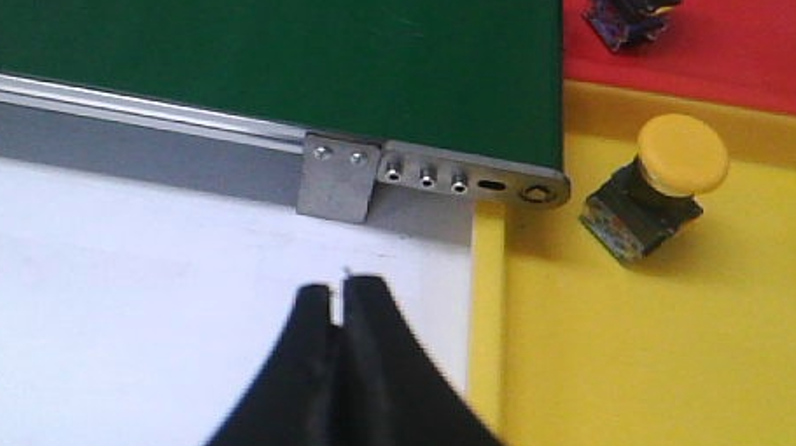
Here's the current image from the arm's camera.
how far left or right do the fingers have to go to be in line with the yellow-capped button Answer: Right by 14.1 cm
how far is the yellow tray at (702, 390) off the gripper line vertically in the hand cam Answer: Down by 17.7 cm
gripper to the yellow tray: go left or go right? Answer: Right
What's the range from the camera to the yellow-capped button? Answer: About 36.0 cm
Report the distance the yellow tray lies ahead of the fingertips along the gripper's heading. Answer: About 21.7 cm
